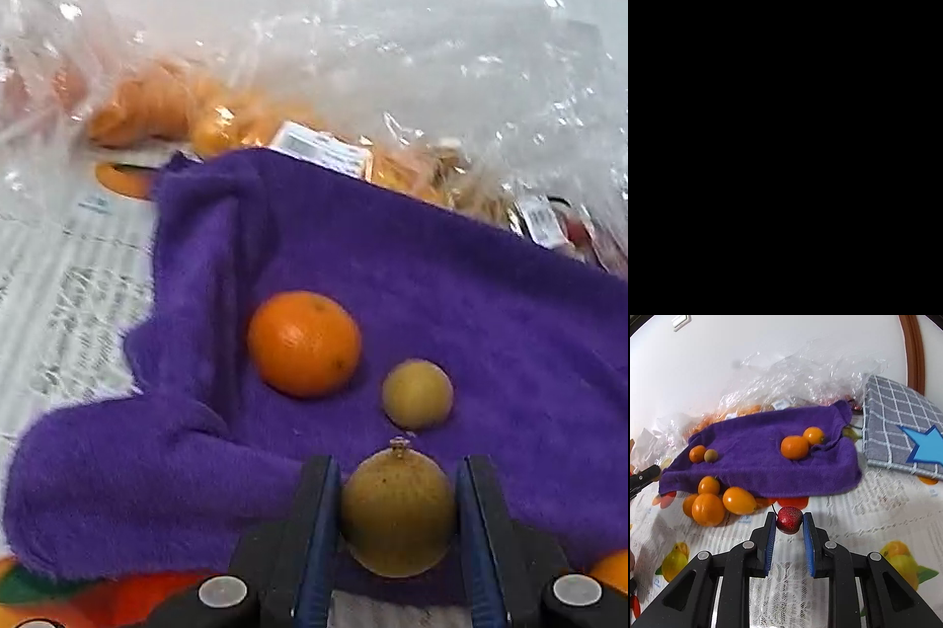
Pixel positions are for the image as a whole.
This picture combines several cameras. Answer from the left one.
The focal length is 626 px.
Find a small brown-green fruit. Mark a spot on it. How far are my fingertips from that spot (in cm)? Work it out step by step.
Where the fingertips would meet: at (395, 476), depth ~ 13.1 cm
Small brown-green fruit: at (417, 392), depth ~ 23.1 cm
Forward = object depth - fingertip depth = 23.1 - 13.1 = 10.0 cm
Right of the fingertips ~ 0.8 cm
Down from the fingertips ~ -0.5 cm
Distance = sqrt(forward**2 + right**2 + down**2) = sqrt(10.0**2 + 0.8**2 + (-0.5)**2) = 10.0 cm
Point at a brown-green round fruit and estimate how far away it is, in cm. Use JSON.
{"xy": [397, 510], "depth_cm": 11.3}
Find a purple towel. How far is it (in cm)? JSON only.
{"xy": [539, 321], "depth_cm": 35.1}
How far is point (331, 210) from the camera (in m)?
0.33
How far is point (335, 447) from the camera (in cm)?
21.8
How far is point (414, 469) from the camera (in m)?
0.12
